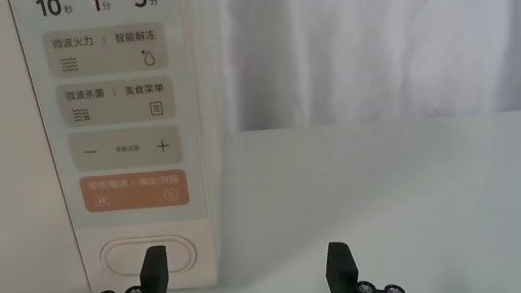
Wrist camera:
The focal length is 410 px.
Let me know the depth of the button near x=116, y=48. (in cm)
It's about 19.2 centimetres away.

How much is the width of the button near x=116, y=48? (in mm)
roughly 21 millimetres

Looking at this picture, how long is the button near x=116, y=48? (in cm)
Looks like 5.7 centimetres.

